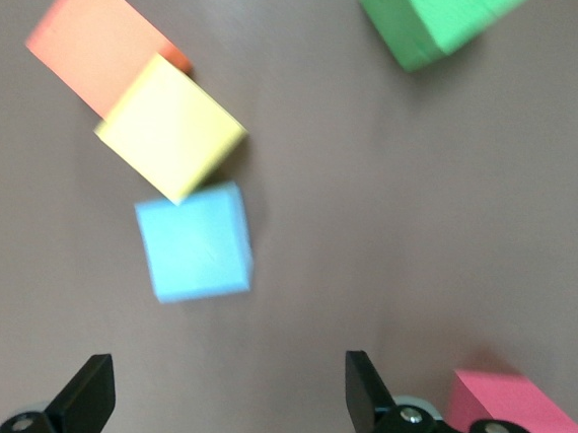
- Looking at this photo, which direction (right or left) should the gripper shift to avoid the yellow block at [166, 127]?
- Right
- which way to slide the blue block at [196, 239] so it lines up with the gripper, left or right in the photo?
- Right
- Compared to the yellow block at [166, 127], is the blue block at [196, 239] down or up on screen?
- Down
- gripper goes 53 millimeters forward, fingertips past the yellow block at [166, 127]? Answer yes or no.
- No
